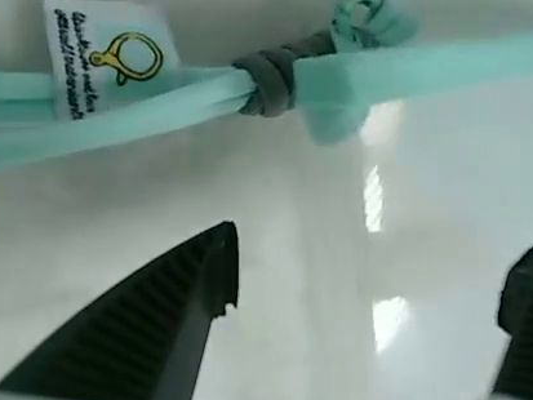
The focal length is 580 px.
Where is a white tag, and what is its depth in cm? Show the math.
Position in the image: (115, 57)
Endpoints: (52, 60), (173, 46)
Size in pixels = sqrt((173 - 52)^2 + (60 - 46)^2) = 122 px
True size: about 3.1 cm
Depth = focal length * true size / size in pixels = 580 * 3.1 / 122 = 14.7 cm
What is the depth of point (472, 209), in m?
0.199
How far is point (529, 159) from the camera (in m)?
0.207
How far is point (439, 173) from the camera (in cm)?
19.4
